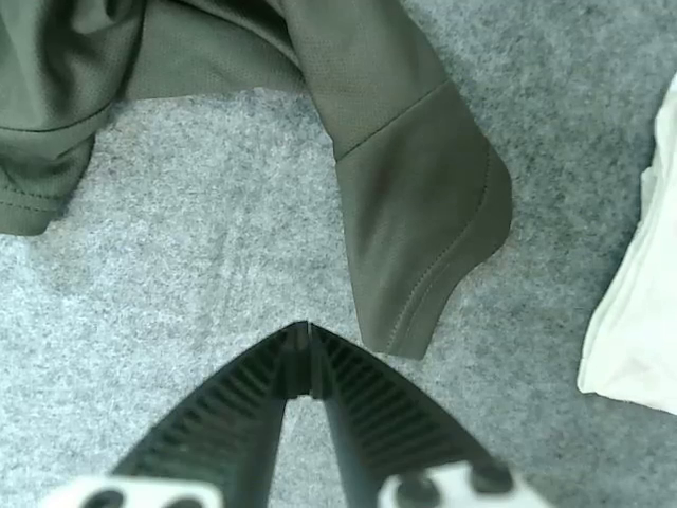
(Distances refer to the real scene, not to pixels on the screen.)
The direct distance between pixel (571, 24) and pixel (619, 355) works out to 14.0 cm.
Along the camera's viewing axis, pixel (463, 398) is 22.4 cm out.
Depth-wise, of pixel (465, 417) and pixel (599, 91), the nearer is pixel (599, 91).
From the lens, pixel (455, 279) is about 20.2 cm away.
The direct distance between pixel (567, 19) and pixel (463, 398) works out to 16.6 cm.
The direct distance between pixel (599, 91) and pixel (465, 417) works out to 15.3 cm.
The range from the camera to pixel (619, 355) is 21.0 cm.
